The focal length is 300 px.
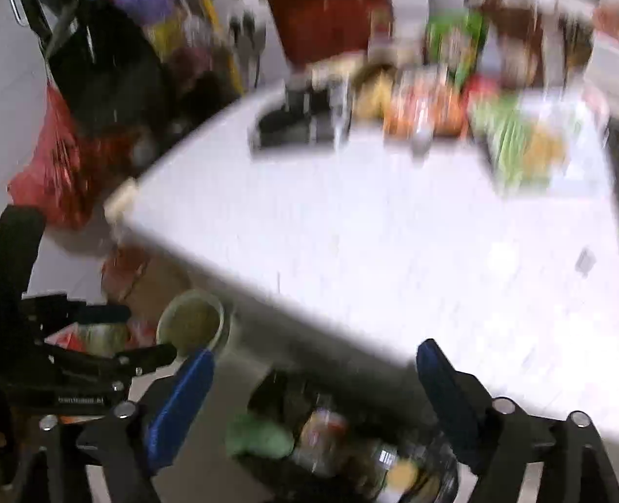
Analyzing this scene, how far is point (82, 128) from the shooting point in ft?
1.700

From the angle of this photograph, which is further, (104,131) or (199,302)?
(199,302)

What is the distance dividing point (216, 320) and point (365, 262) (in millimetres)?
1022

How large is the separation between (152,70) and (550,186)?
64.0cm

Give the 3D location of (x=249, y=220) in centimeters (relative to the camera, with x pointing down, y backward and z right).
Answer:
(-2.4, -23.0, -4.7)

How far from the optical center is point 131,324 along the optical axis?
3.437 ft

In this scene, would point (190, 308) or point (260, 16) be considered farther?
point (190, 308)

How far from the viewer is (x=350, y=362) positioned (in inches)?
6.87

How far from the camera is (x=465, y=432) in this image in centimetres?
6.7

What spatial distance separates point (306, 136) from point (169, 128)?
649 mm

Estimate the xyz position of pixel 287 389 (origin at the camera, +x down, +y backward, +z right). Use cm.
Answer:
(25.8, -52.0, -4.3)

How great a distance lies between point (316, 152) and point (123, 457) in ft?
0.898

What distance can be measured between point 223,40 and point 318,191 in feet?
2.303

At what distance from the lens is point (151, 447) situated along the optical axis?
5.8cm

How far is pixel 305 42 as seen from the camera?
1.310ft

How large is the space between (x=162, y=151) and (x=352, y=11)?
61.1 centimetres

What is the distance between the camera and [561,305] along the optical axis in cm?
12.7

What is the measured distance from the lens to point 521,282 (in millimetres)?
144

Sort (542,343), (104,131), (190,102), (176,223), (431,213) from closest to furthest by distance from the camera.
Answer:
(542,343), (431,213), (176,223), (104,131), (190,102)

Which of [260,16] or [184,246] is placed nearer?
[184,246]

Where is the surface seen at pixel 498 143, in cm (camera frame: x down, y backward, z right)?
(-9.1, -19.9, 15.3)

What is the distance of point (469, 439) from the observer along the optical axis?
2.50 inches

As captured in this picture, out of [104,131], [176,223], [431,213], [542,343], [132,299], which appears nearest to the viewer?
[542,343]
